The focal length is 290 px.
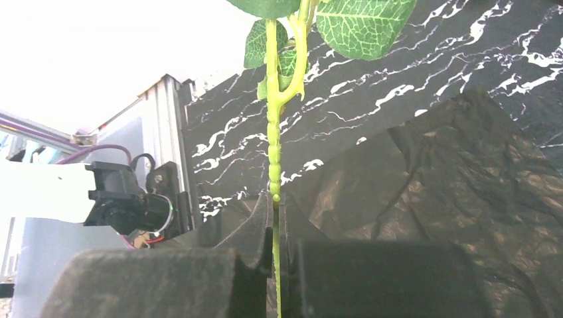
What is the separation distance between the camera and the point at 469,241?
29.5cm

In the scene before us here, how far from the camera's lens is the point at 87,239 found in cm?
58.3

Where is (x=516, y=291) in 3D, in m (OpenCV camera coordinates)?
(0.219, 0.121, 0.265)

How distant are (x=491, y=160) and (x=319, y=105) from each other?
231 mm

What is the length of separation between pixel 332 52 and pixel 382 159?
203 mm

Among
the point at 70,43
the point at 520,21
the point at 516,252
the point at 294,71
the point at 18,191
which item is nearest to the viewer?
the point at 294,71

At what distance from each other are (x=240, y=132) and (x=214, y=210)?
13.6 centimetres

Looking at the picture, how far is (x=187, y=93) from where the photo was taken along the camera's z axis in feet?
1.978

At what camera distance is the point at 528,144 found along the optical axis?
0.303 meters

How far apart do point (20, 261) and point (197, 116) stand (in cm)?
56.6

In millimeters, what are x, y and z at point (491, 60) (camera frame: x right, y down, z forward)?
(256, -124, 348)

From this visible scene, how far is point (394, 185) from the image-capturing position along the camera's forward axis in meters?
0.347

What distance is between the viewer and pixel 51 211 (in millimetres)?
342

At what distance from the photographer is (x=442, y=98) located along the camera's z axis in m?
0.360

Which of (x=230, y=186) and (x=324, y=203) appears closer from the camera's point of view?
(x=324, y=203)

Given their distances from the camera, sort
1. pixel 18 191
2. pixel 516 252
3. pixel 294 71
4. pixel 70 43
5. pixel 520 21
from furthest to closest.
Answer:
pixel 70 43 → pixel 520 21 → pixel 18 191 → pixel 516 252 → pixel 294 71

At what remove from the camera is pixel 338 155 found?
39.3 centimetres

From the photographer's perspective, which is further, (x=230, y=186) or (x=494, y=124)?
(x=230, y=186)

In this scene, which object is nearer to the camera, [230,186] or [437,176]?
[437,176]

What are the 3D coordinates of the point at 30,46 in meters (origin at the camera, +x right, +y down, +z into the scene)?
(-0.450, -0.206, 0.508)

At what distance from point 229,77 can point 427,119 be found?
0.360m

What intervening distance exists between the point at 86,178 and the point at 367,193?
1.184 feet

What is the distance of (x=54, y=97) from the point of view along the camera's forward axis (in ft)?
1.995
